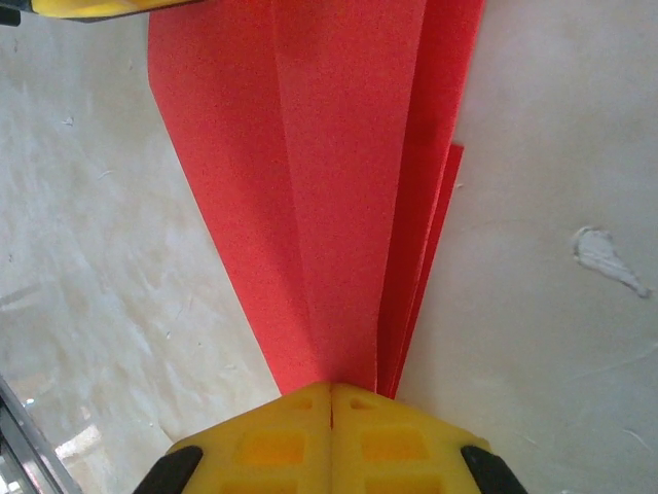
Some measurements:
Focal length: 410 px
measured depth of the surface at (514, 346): 7.2 centimetres
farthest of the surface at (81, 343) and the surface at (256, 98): the surface at (81, 343)
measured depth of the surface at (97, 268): 16.0 centimetres
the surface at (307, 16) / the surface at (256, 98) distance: 2.2 centimetres
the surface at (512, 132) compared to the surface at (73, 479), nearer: the surface at (512, 132)
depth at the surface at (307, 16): 8.2 centimetres
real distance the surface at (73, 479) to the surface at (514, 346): 23.4 centimetres
